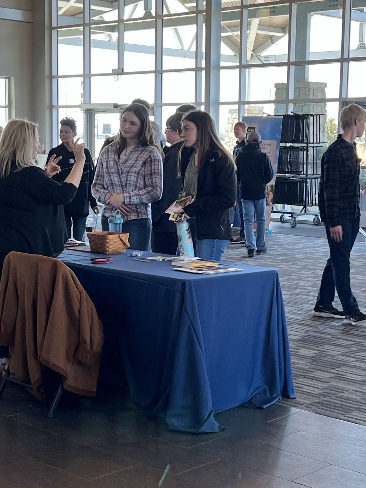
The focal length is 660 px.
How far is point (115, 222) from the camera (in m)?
4.344
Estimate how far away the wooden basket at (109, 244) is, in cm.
394.9
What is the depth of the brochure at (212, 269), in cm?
334.4
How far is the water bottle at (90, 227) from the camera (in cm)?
720.7
